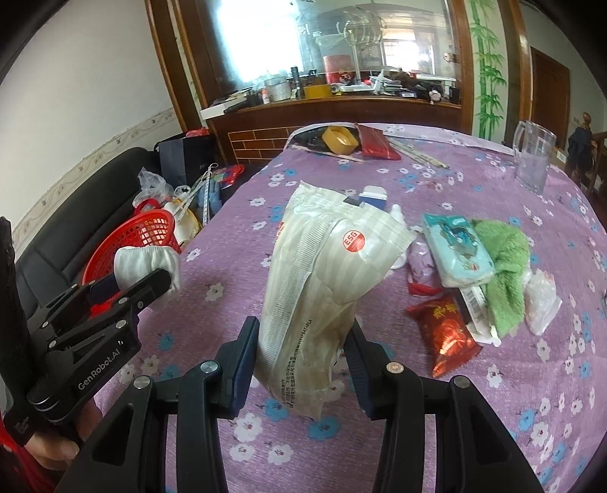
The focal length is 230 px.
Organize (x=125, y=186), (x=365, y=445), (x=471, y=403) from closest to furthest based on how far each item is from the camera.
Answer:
1. (x=471, y=403)
2. (x=365, y=445)
3. (x=125, y=186)

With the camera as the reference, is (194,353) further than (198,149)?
No

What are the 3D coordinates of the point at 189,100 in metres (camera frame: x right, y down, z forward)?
(-0.687, -1.008, 1.072)

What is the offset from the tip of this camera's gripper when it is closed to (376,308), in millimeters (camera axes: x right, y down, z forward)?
(71, 8, 78)

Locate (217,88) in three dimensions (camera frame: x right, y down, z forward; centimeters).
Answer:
(-46.1, -97.0, 97.5)

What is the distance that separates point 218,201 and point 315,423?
94.3 centimetres

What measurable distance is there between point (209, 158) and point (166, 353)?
1.20 m

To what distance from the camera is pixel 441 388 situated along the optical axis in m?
0.06

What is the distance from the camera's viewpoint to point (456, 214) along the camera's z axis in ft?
0.91

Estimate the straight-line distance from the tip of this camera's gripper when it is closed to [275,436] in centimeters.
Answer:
10.1

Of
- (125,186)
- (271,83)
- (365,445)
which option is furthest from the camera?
(125,186)

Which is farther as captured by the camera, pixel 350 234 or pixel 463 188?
pixel 463 188

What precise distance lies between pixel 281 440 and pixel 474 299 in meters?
0.19

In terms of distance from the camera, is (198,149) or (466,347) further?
(198,149)

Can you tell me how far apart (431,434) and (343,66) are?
112.3 cm

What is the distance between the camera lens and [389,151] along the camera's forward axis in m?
0.42

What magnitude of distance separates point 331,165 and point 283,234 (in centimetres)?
38.0

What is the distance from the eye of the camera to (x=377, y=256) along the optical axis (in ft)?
0.29

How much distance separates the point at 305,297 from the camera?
3.72 inches

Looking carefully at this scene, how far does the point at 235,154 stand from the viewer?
3.729 ft

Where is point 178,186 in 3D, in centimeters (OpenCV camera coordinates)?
(-62.5, -39.0, 104.0)

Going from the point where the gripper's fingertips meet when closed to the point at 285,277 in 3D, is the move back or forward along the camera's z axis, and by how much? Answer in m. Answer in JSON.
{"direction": "back", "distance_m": 0.031}

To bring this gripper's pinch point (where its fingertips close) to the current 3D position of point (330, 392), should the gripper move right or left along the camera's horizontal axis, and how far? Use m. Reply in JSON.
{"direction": "right", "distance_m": 0.023}

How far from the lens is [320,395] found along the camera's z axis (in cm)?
10.3

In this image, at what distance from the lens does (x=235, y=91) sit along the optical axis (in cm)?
101.3

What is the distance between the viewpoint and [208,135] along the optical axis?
3.443ft

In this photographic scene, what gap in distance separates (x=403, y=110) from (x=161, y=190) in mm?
1073
